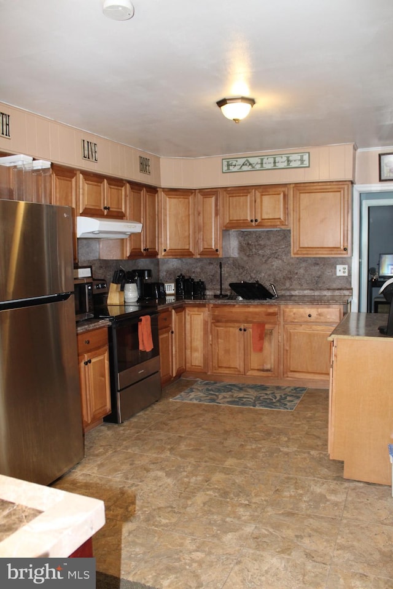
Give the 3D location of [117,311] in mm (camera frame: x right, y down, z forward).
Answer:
(-672, 146, 4203)

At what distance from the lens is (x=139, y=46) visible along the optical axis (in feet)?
8.10

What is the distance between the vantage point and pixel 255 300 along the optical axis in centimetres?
507

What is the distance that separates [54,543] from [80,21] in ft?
7.11

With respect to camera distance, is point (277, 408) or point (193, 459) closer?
point (193, 459)

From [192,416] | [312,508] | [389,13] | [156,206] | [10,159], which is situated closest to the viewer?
[389,13]

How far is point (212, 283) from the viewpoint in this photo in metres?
5.86

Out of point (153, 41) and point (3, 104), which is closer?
point (153, 41)

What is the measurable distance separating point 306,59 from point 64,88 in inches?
57.2

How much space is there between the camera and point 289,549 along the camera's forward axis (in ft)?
7.63

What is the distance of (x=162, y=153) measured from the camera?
5.11 m

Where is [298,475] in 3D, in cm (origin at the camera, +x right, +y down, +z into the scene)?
(63, 113, 308)

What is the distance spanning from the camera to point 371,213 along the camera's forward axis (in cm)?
527

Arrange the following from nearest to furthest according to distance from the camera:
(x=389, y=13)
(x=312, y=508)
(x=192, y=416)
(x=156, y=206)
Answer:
1. (x=389, y=13)
2. (x=312, y=508)
3. (x=192, y=416)
4. (x=156, y=206)

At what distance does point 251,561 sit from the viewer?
2244 mm

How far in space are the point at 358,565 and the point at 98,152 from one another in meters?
3.53

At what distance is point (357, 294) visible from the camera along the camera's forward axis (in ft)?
17.5

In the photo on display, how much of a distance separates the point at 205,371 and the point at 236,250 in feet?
4.76

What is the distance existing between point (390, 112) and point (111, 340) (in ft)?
9.05

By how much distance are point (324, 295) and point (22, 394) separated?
3587 millimetres

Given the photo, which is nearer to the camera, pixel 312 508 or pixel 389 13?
pixel 389 13

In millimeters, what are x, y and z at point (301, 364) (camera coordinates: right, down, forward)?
(1046, 699, 4934)

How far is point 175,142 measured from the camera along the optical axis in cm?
462
